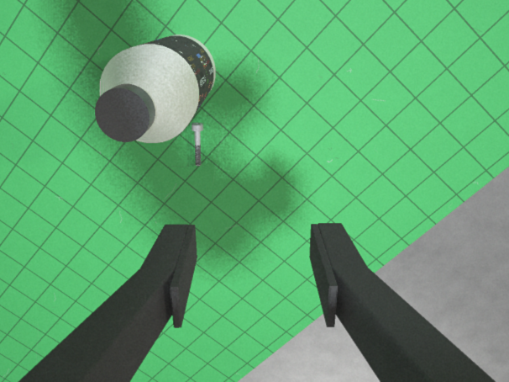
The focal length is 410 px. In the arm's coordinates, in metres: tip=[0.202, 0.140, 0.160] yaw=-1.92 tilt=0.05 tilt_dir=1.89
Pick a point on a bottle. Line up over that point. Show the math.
Bottle: at (154, 89)
Where the gripper would land: (261, 101)
Error right in the image ≈ -0.061 m
Error up in the image ≈ 0.037 m
Image right, in the arm's axes = (cos(yaw), sin(yaw)) = (cos(-1.92), sin(-1.92)) = (-0.342, -0.940)
Image up, in the arm's axes = (-sin(yaw), cos(yaw)) = (0.940, -0.342)
Move = error right × image right + error up × image up = -0.061 × (-0.342, -0.940) + 0.037 × (0.940, -0.342) = (0.056, 0.045) m
Target = tip + move = (0.202, 0.140) + (0.056, 0.045) = (0.258, 0.185) m
Length of the move = √(0.056² + 0.045²) = 0.072 m
Lined up to begin with (within 0.02 m)? 0.072 ≥ 0.02, so no
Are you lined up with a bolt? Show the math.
Bolt: at (197, 130)
Where the gripper would land: (261, 101)
Error right in the image ≈ -0.060 m
Error up in the image ≈ -0.026 m
Image right, in the arm's axes = (cos(yaw), sin(yaw)) = (cos(-1.92), sin(-1.92)) = (-0.342, -0.940)
Image up, in the arm's axes = (-sin(yaw), cos(yaw)) = (0.940, -0.342)
Move = error right × image right + error up × image up = -0.060 × (-0.342, -0.940) + (-0.026) × (0.940, -0.342) = (-0.004, 0.065) m
Target = tip + move = (0.202, 0.140) + (-0.004, 0.065) = (0.198, 0.205) m
Length of the move = √((-0.004)² + 0.065²) = 0.065 m
Lined up (within 0.02 m)? 0.065 ≥ 0.02, so no
